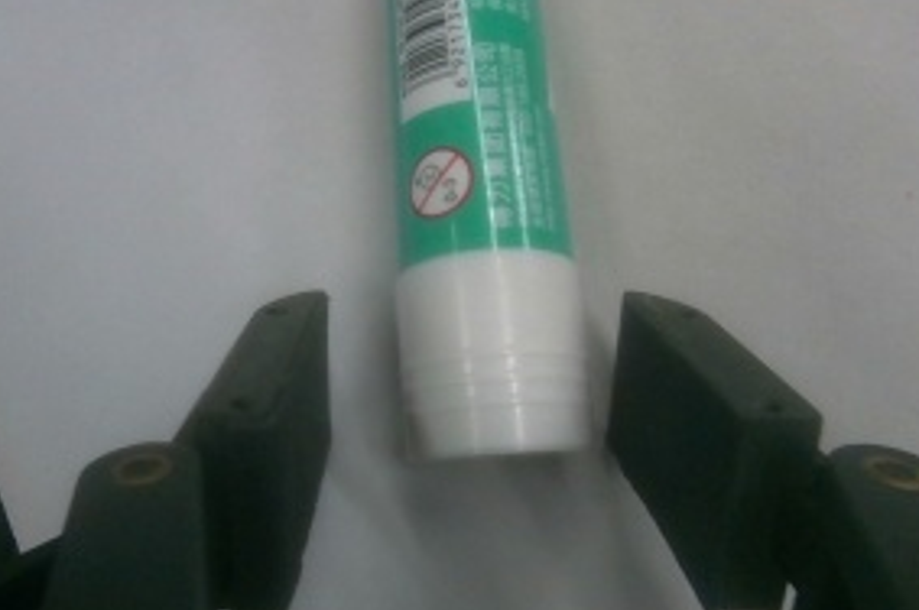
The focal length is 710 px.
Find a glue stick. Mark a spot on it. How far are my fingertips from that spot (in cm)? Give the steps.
Where the fingertips would meet: at (464, 336), depth ~ 11.2 cm
Glue stick: at (488, 293), depth ~ 9.2 cm
Ahead = object depth - fingertip depth = 9.2 - 11.2 = -2.0 cm
Right of the fingertips ~ 0.2 cm
Down from the fingertips ~ -0.7 cm
Total distance = sqrt(ahead**2 + right**2 + down**2) = sqrt((-2.0)**2 + 0.2**2 + (-0.7)**2) = 2.1 cm
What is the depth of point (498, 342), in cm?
9.0
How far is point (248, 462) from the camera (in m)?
0.068
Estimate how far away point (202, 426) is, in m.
0.068
